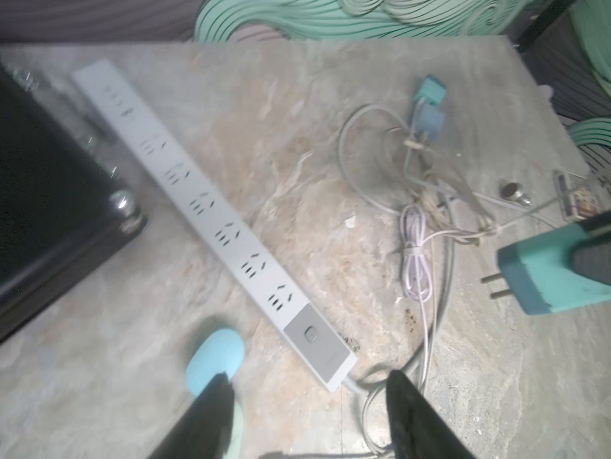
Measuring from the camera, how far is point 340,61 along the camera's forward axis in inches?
17.50

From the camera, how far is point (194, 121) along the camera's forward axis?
34.8 cm

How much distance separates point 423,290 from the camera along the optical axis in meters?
0.34

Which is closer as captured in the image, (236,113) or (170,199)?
(170,199)

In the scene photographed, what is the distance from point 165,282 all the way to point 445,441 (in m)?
0.29

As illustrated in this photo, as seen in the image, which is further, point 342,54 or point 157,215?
point 342,54

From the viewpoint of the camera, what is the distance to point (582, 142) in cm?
58.0

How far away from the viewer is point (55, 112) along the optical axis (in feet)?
1.00

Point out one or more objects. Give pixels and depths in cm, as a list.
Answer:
- strip [205, 207]: 29.1 cm
- blue case [216, 357]: 24.5 cm

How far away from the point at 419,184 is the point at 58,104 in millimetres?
482

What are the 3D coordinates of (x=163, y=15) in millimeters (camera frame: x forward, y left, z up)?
(359, 195, 275)

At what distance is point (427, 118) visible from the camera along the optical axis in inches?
16.34

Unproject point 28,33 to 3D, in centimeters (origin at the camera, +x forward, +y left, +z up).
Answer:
(32.2, 33.9, 22.5)

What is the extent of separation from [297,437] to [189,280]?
0.19 meters

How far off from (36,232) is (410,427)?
0.29 meters

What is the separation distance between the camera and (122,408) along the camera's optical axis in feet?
0.78

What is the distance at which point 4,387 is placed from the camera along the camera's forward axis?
226 millimetres

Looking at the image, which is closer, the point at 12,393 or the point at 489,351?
the point at 12,393
